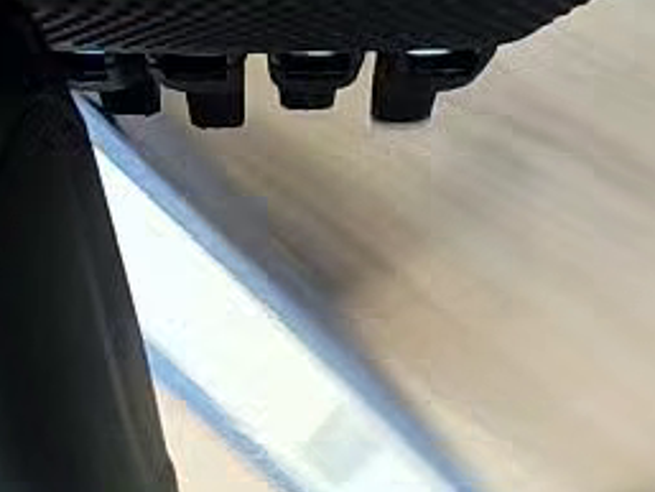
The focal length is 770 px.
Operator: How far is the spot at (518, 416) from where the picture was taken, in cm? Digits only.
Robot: 34.8
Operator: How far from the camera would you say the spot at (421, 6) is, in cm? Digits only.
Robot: 6.9
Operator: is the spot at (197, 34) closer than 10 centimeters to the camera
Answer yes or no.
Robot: Yes.
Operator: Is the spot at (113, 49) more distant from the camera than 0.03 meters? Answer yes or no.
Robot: Yes.
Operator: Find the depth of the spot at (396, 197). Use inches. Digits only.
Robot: 11.5
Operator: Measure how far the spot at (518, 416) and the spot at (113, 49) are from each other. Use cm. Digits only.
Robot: 30.6
